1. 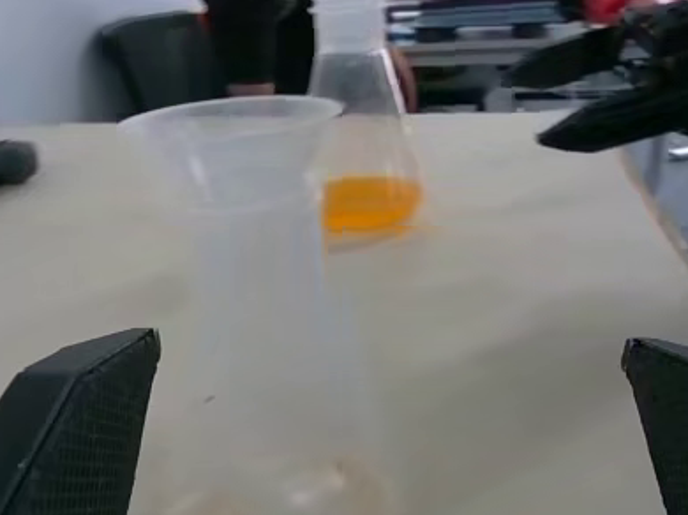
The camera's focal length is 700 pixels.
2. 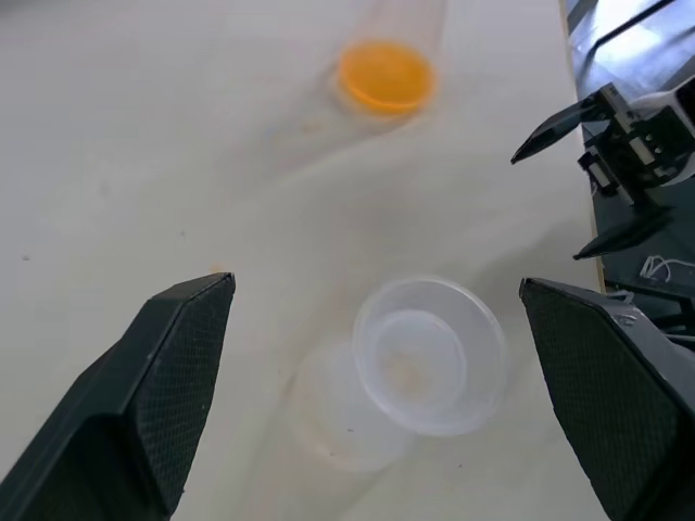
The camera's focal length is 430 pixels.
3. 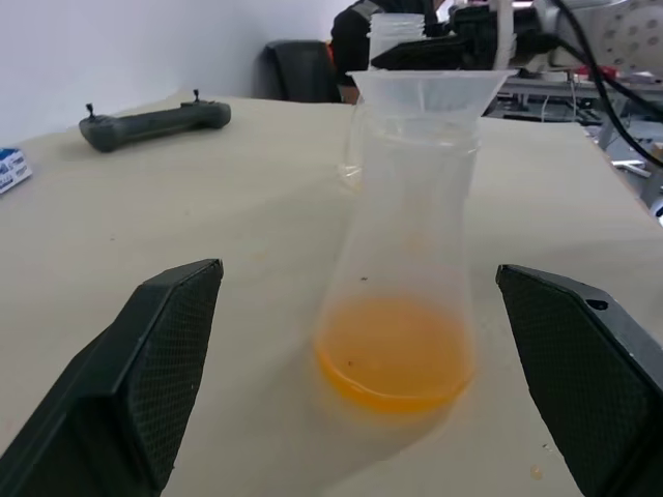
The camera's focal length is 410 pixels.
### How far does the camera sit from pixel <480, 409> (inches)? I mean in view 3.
approx. 7.9 inches

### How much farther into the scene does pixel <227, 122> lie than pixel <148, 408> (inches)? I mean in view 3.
approx. 24.2 inches

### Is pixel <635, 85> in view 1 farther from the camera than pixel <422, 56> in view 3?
yes

